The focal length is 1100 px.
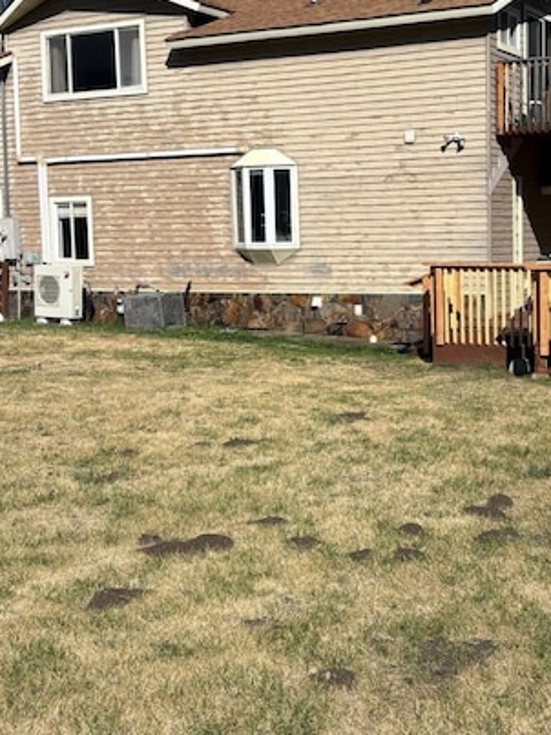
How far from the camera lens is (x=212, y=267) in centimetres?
2012

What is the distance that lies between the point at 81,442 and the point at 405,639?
545cm

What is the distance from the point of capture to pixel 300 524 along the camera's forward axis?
286 inches

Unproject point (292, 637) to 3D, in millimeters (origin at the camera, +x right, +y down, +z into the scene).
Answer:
(90, 1297, 5376)

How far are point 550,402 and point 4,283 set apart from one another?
1320cm

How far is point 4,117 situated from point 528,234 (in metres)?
10.7

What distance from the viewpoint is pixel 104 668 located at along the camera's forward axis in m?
5.12

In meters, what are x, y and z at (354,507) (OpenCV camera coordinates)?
(0.55, 0.96, 7.61)

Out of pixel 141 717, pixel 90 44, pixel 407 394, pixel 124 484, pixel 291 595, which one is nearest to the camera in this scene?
pixel 141 717

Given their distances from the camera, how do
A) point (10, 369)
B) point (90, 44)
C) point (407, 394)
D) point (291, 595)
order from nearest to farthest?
point (291, 595), point (407, 394), point (10, 369), point (90, 44)

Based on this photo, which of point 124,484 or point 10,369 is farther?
point 10,369

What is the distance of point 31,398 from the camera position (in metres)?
12.6

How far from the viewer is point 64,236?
72.4ft

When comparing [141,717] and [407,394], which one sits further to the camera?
[407,394]

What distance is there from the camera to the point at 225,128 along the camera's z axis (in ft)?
64.3

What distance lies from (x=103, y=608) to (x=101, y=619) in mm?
156

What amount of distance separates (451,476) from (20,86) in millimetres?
16262

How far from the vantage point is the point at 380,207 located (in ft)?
59.2

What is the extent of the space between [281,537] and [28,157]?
1661 cm

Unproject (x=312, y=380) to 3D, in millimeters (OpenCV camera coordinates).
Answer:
(479, 152, 13838)

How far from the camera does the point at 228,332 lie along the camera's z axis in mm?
19439

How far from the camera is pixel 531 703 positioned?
181 inches

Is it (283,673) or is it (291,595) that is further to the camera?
(291,595)
